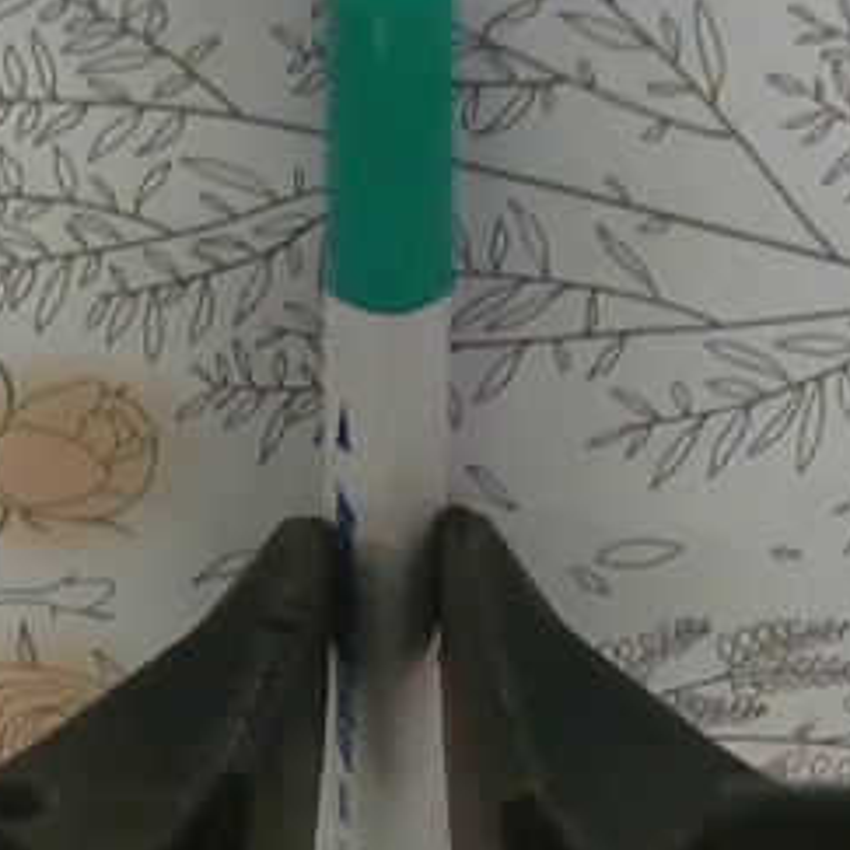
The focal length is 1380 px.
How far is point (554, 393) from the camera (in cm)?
14.6
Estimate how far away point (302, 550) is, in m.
0.13
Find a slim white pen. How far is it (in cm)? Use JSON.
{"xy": [390, 22], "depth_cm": 12.5}
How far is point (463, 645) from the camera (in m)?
0.11
